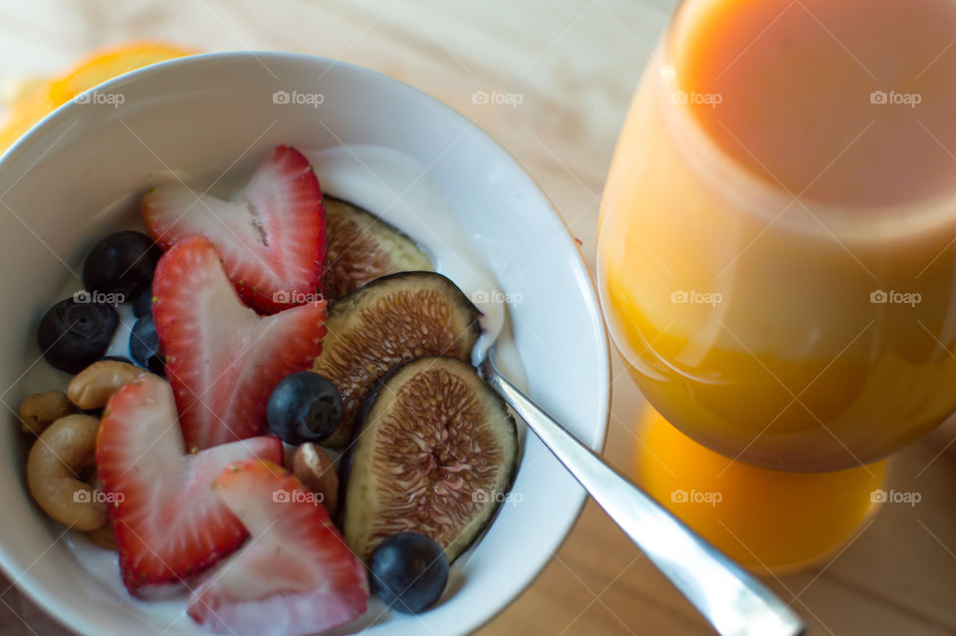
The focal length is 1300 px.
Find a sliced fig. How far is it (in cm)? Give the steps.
Location: (430, 458)
Edge pixels: (366, 559), (474, 370)
Apparent size = √((474 − 366)² + (559 − 370)²) = 218 px
Actual size ≈ 4.3 cm
Distance from the camera = focal length × actual size ÷ apparent size = 1300 × 4.3 ÷ 218 = 25.6 cm
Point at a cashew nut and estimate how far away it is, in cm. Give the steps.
Location: (67, 473)
Edge pixels: (61, 418), (72, 526)
Apparent size = √((72 − 61)² + (526 − 418)²) = 109 px
Actual size ≈ 2.0 cm
Distance from the camera = focal length × actual size ÷ apparent size = 1300 × 2.0 ÷ 109 = 23.9 cm
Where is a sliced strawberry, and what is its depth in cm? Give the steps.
Location: (164, 489)
Edge pixels: (140, 376), (182, 583)
Apparent size = √((182 − 140)² + (583 − 376)²) = 211 px
Actual size ≈ 3.8 cm
Distance from the camera = focal length × actual size ÷ apparent size = 1300 × 3.8 ÷ 211 = 23.4 cm
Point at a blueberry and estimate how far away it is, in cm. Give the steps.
Location: (76, 333)
Edge pixels: (43, 352), (116, 311)
Apparent size = √((116 − 43)² + (352 − 311)²) = 84 px
Actual size ≈ 1.6 cm
Distance from the camera = focal length × actual size ÷ apparent size = 1300 × 1.6 ÷ 84 = 24.8 cm
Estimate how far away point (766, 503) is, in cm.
28.5
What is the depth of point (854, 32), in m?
0.209
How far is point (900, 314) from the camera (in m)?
0.211
